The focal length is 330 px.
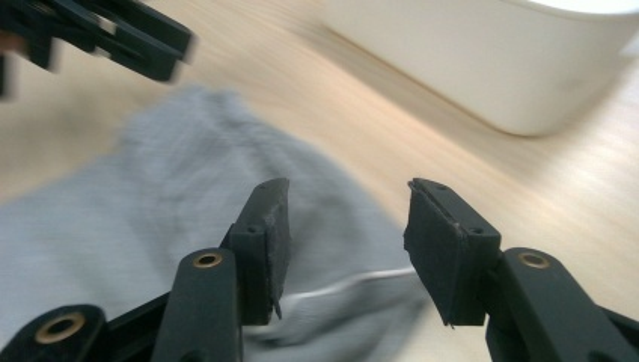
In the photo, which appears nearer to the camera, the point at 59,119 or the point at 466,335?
the point at 466,335

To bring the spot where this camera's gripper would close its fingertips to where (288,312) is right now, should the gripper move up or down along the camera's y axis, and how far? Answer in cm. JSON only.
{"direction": "down", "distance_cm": 6.0}

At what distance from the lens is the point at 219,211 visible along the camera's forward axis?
0.22 meters

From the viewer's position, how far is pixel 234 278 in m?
0.06

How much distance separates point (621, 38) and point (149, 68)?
0.903ft

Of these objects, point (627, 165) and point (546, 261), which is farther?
point (627, 165)

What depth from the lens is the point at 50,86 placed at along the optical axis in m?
0.32

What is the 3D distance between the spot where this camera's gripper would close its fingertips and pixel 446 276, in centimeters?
4.4

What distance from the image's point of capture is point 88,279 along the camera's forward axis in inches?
7.54

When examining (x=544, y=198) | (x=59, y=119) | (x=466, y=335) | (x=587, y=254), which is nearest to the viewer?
(x=466, y=335)

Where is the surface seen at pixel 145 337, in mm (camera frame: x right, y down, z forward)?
(-33, 29, 61)

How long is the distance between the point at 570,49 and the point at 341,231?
0.544ft

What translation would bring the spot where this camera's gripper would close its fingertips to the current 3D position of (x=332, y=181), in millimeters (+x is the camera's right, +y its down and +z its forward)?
(1, -9, 109)

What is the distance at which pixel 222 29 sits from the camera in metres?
0.37

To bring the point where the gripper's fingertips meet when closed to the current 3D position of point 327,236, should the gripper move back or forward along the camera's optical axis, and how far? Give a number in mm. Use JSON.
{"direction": "forward", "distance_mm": 85}

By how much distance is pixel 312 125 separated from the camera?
0.27 metres

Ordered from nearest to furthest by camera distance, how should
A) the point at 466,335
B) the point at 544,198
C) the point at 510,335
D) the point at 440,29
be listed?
1. the point at 510,335
2. the point at 466,335
3. the point at 544,198
4. the point at 440,29

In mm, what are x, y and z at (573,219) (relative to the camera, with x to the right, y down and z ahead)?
(158, 23, 201)

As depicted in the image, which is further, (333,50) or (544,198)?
(333,50)

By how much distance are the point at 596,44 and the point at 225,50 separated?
1.009 ft

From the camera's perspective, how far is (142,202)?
0.22 metres

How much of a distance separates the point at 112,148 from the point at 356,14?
243mm

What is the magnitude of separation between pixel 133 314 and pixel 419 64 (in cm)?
27.2

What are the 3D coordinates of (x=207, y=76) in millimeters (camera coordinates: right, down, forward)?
(-108, -103, 317)

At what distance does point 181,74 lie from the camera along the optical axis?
0.32 m

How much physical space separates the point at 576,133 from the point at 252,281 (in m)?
0.28

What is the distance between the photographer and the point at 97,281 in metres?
0.19
